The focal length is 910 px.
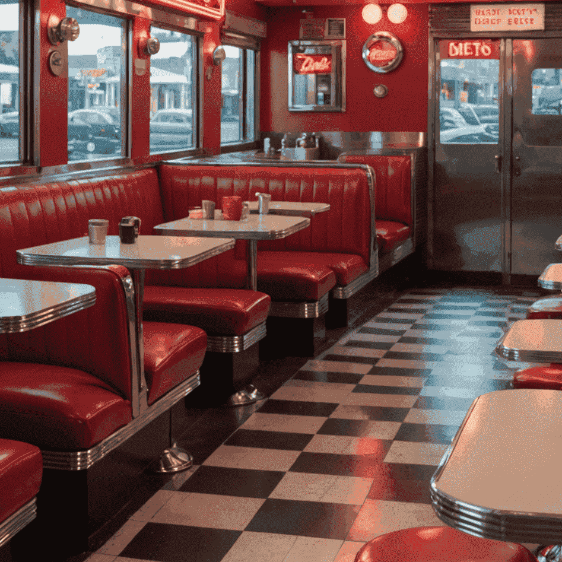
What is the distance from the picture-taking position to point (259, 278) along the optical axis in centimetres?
601

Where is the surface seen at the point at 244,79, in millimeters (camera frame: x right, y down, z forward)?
(-372, -2057, 9266)

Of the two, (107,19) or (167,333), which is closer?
(167,333)

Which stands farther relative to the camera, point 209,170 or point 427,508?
point 209,170

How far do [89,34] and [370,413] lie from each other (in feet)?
11.0

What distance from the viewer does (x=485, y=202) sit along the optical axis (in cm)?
900

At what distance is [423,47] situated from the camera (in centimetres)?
901

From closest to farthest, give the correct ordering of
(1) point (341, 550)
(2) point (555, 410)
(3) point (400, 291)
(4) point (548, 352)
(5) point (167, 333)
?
(2) point (555, 410) → (4) point (548, 352) → (1) point (341, 550) → (5) point (167, 333) → (3) point (400, 291)

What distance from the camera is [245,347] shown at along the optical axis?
5073mm

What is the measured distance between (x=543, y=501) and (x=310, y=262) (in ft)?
15.4

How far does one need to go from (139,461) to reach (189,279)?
6.79 ft

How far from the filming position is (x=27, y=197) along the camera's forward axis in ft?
16.6

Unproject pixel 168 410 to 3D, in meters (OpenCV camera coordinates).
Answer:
(-0.49, 0.57, 4.12)

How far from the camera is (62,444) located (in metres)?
3.32

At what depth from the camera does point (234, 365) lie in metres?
5.06

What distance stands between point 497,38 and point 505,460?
761 cm

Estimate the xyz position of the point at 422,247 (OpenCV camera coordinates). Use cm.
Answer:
(143, -34, 916)

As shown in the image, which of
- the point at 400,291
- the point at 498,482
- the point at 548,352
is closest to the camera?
the point at 498,482

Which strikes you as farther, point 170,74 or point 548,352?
point 170,74

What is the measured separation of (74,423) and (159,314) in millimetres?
1998

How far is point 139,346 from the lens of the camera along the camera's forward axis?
3.65 metres

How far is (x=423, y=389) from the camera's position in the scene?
529cm

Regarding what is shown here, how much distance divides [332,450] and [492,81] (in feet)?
18.5
